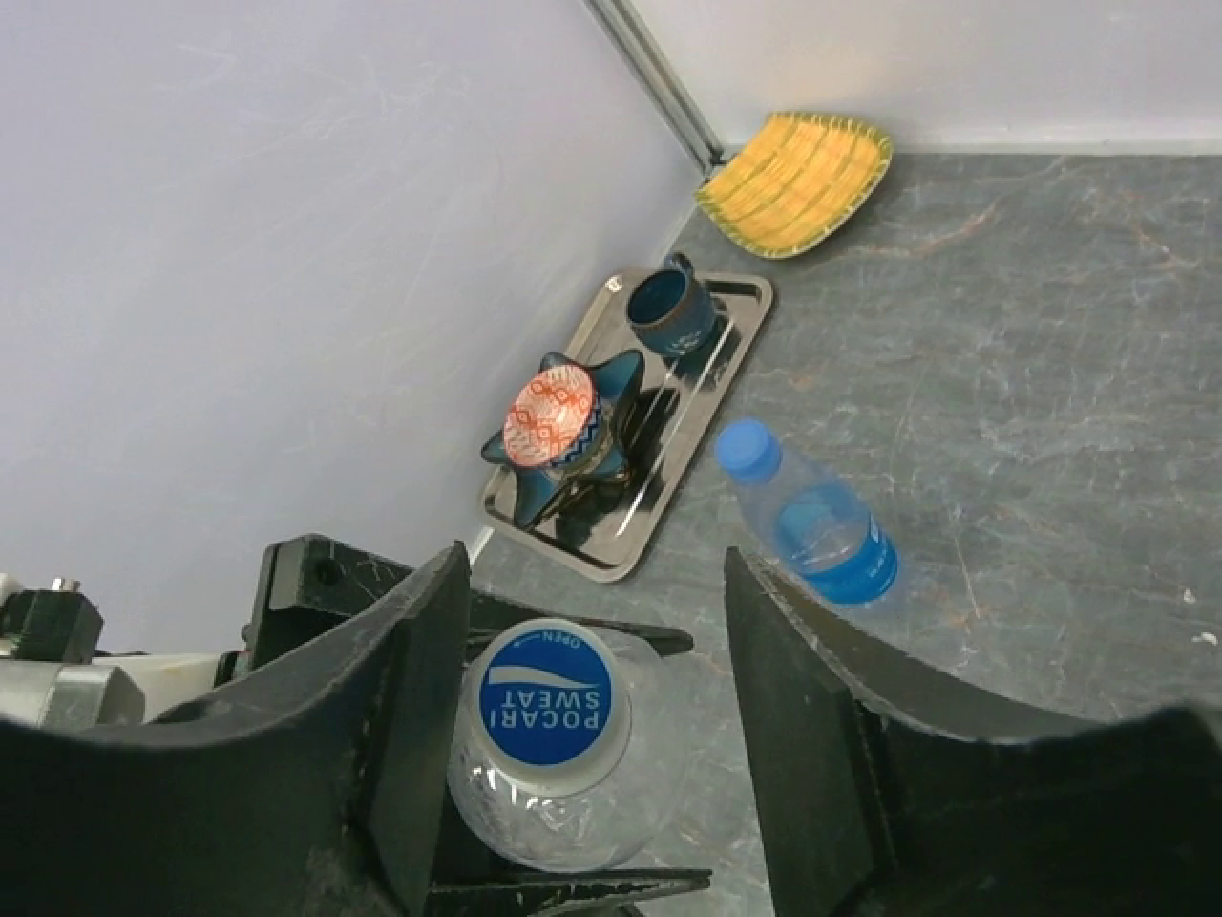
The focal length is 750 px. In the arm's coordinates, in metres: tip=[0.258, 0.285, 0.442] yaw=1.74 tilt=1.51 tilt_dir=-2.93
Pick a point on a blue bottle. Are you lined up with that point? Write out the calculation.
Blue bottle: at (799, 507)
Where the gripper would land, going straight down: (1020, 843)
Gap right in the picture ~ -0.038 m
Gap up in the picture ~ 0.158 m
Picture right, in the arm's axes = (cos(yaw), sin(yaw)) = (cos(1.74), sin(1.74)) = (-0.168, 0.986)
Picture up, in the arm's axes = (-sin(yaw), cos(yaw)) = (-0.986, -0.168)
Move = gap right * picture right + gap up * picture up = -0.038 * (-0.168, 0.986) + 0.158 * (-0.986, -0.168) = (-0.149, -0.064) m
New position = tip + move = (0.258, 0.285) + (-0.149, -0.064) = (0.109, 0.221) m
Length of the move = sqrt((-0.149)**2 + (-0.064)**2) = 0.162 m
Lined up (within 0.02 m)? 0.162 >= 0.02, so no
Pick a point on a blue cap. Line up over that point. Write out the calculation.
Blue cap: at (749, 449)
Where the gripper would land, going straight down: (1020, 843)
Gap right in the picture ~ -0.041 m
Gap up in the picture ~ 0.168 m
Picture right, in the arm's axes = (cos(yaw), sin(yaw)) = (cos(1.74), sin(1.74)) = (-0.168, 0.986)
Picture up, in the arm's axes = (-sin(yaw), cos(yaw)) = (-0.986, -0.168)
Move = gap right * picture right + gap up * picture up = -0.041 * (-0.168, 0.986) + 0.168 * (-0.986, -0.168) = (-0.159, -0.069) m
New position = tip + move = (0.258, 0.285) + (-0.159, -0.069) = (0.099, 0.216) m
Length of the move = sqrt((-0.159)**2 + (-0.069)**2) = 0.173 m
Lined up to begin with (within 0.02 m)? 0.173 >= 0.02, so no
